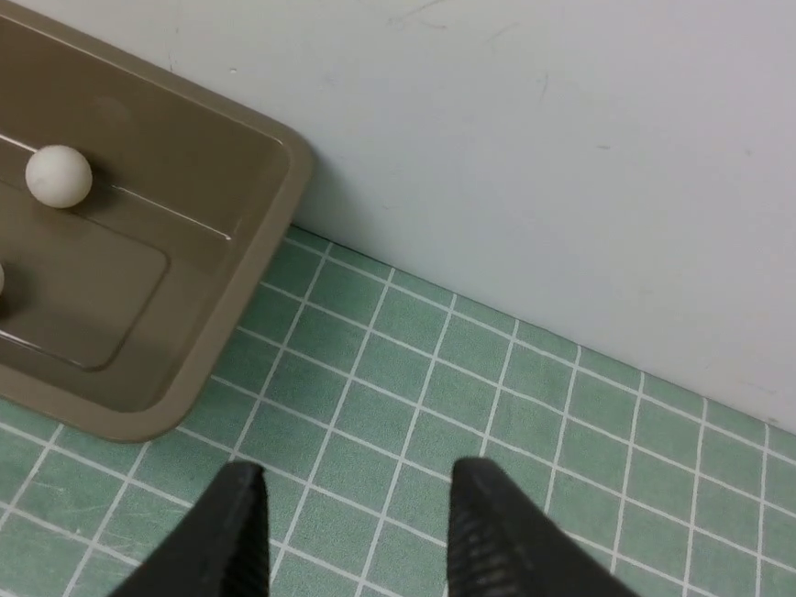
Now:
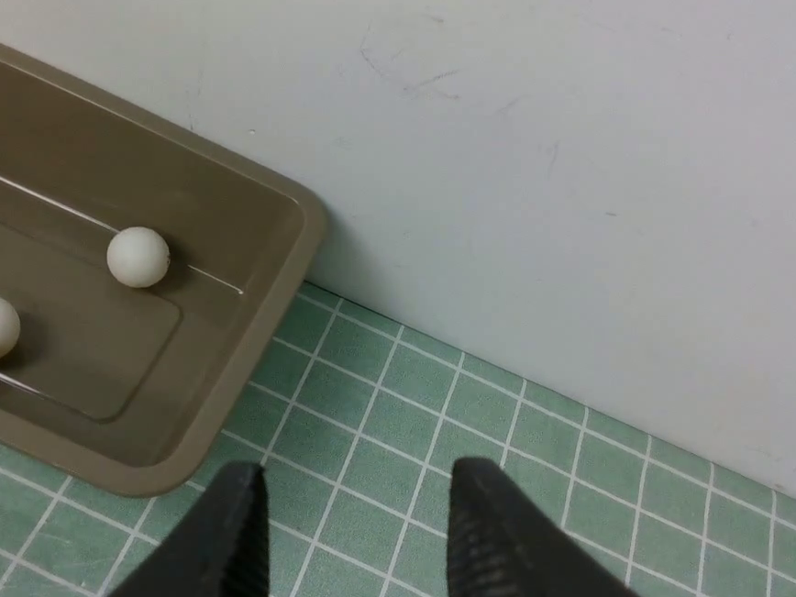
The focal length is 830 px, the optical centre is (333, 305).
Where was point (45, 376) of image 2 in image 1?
[32, 326]
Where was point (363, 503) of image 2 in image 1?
[357, 446]
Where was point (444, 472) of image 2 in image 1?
[437, 417]
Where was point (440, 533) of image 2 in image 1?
[434, 473]
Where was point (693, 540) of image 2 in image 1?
[686, 474]
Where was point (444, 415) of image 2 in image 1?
[436, 357]
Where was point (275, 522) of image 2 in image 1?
[269, 466]
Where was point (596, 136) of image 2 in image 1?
[587, 65]
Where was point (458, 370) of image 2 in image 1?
[450, 312]
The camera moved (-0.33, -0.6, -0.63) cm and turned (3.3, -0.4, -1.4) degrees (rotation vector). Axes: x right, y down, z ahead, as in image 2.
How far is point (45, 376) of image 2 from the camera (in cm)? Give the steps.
Same point in image 1: (32, 326)
Lens distortion: small
Without the rotation = (32, 326) rotated by (-3.3, 0.4, 1.4) degrees = (37, 367)
Disparity in y = 367 - 376 = -9 px, too small to triangulate
Depth ≈ 51.1 cm
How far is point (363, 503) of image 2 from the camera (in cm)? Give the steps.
Same point in image 1: (357, 446)
Lens distortion: small
Without the rotation = (357, 446) rotated by (-3.3, 0.4, 1.4) degrees = (359, 496)
Disparity in y = 496 - 503 = -7 px, too small to triangulate
Depth ≈ 51.8 cm
